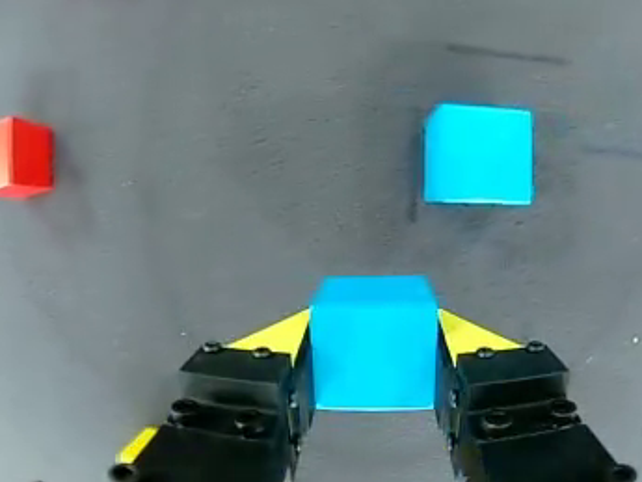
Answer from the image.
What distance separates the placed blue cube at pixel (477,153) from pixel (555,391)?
7.2cm
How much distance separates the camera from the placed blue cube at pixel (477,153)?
10.7cm
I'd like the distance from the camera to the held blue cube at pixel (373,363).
8.8cm
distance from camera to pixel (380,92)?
13.7cm
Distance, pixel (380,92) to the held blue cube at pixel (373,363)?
9.7cm
